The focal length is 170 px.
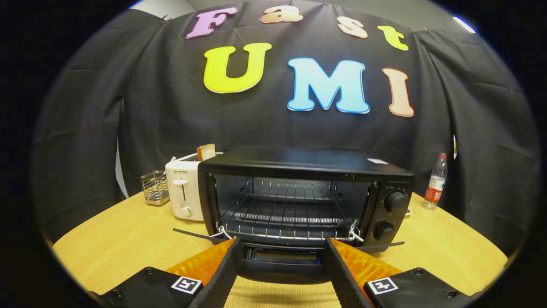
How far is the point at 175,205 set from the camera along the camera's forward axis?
325 mm

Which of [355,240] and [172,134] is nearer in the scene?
[355,240]

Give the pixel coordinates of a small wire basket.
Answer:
[156,188]

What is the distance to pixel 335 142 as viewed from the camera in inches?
26.22

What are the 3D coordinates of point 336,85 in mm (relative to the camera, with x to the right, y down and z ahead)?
(257, -342, 644)

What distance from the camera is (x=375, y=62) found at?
62.1 cm

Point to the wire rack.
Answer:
[283,217]

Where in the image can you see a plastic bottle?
[436, 182]

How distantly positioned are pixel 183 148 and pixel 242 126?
29.4 cm

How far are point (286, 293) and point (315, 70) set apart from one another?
0.813 m

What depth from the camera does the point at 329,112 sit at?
65.7cm

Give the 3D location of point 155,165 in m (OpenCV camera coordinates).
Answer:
(-0.587, 0.048, 0.703)

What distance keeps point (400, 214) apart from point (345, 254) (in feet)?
0.559

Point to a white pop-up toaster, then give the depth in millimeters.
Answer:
(184, 190), 325 millimeters

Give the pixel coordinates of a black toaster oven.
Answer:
(310, 163)

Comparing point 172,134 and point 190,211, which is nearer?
point 190,211

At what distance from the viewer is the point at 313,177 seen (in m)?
0.205

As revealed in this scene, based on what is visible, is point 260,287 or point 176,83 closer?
point 260,287

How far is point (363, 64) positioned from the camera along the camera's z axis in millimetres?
627

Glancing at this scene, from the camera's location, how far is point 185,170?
32.7 cm

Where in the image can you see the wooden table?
(117, 242)

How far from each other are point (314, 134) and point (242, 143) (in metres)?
0.291

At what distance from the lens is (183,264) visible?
7.8 centimetres
